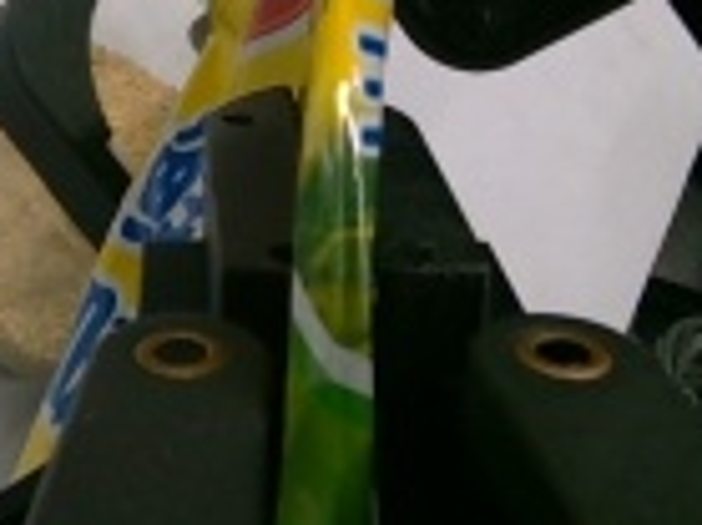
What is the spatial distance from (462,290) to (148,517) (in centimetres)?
3.3

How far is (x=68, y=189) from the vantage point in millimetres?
191

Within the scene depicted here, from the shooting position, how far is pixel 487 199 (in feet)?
1.294

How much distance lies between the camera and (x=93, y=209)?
19.0 cm

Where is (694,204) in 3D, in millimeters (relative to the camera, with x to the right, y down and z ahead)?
(467, -84, 1596)

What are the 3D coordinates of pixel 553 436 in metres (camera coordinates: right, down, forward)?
(0.012, 0.010, 0.070)

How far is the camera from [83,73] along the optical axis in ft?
0.620

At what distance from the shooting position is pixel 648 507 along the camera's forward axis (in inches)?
2.56

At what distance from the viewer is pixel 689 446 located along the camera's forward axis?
0.070 meters

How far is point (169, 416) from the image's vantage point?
0.228 ft

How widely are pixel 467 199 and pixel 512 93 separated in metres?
0.057

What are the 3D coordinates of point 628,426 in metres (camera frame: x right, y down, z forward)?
(0.017, 0.010, 0.072)

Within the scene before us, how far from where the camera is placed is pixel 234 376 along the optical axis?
0.074 m

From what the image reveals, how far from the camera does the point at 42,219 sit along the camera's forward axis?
0.209m
